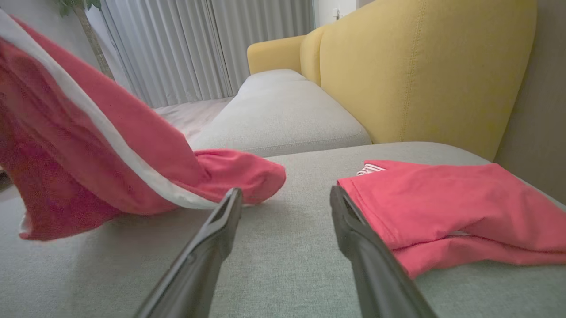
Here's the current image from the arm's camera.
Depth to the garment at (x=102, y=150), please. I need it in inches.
7.6 in
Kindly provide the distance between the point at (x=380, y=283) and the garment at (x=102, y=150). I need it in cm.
23.7 cm
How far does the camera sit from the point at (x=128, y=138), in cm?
19.2 cm
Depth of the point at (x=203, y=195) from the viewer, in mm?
221 mm
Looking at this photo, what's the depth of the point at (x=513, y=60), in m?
0.451 m
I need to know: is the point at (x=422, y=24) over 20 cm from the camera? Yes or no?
Yes
